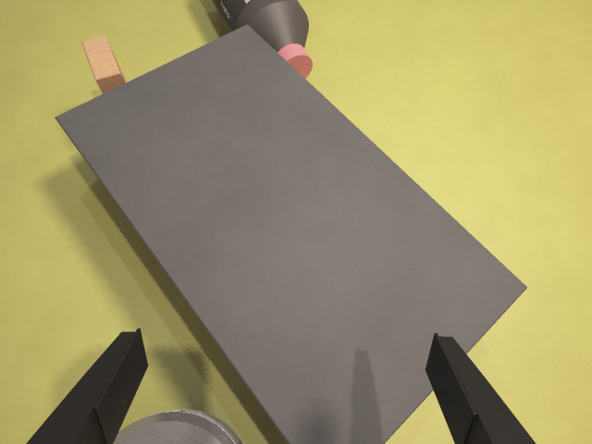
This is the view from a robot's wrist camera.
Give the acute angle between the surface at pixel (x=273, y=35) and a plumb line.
46°
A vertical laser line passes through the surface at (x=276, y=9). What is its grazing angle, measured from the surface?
55°
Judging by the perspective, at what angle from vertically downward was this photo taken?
25°
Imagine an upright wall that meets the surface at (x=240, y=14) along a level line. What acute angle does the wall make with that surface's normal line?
54°
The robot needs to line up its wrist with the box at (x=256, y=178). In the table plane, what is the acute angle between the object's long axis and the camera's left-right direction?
50°
